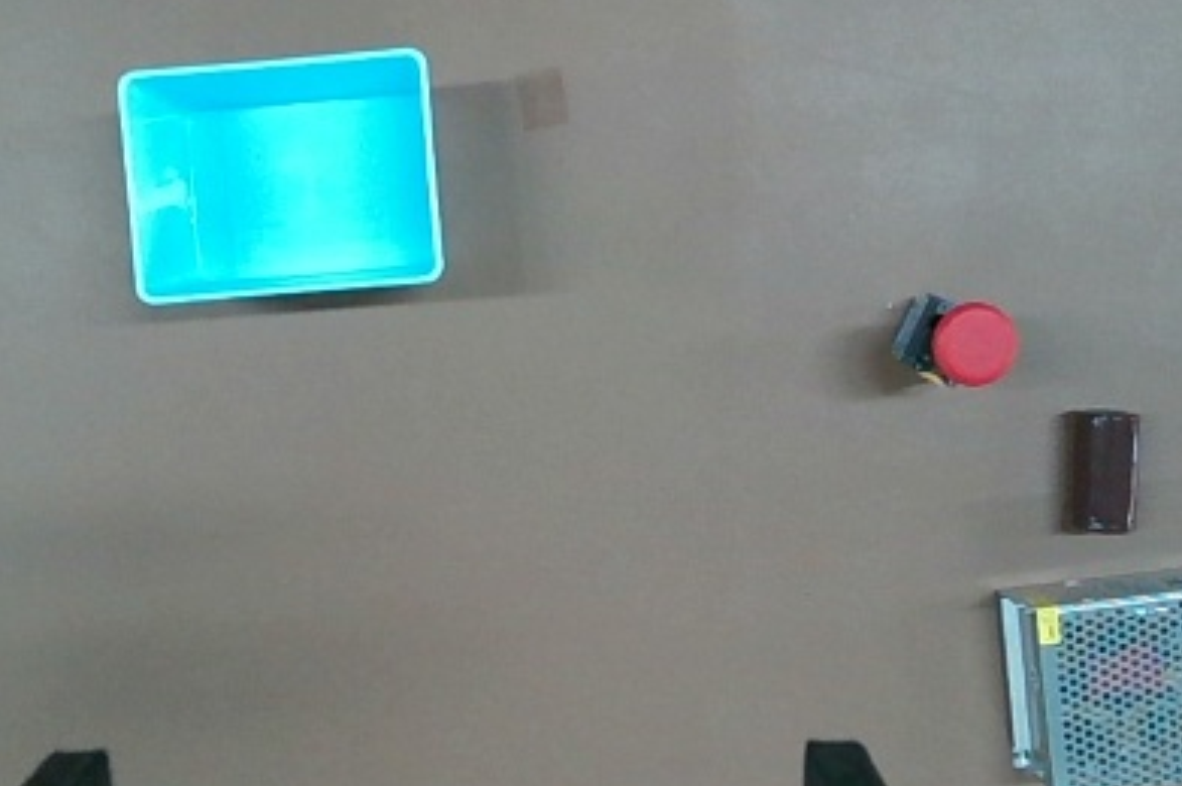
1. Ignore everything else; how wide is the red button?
0.039 meters
